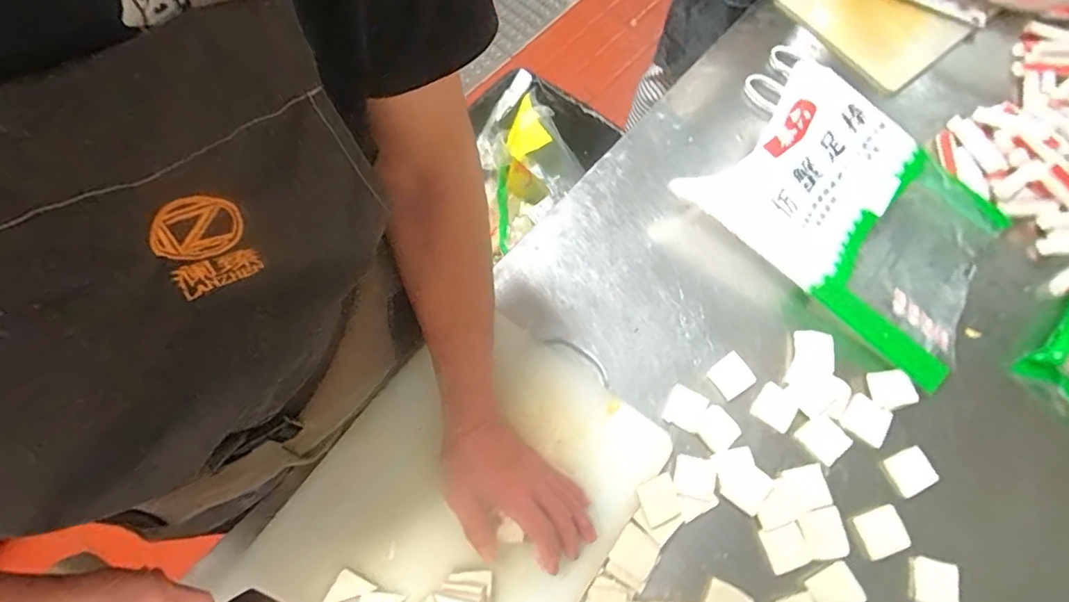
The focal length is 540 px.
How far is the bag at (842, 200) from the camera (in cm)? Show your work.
Endpoints: (673, 180), (936, 389)
Physical size: about 40.9 cm
Size in pixels = sqrt((936 - 673)^2 + (389 - 180)^2) = 336 px
Depth = focal length * physical size / size in pixels = 540 * 40.9 / 336 = 65.7 cm
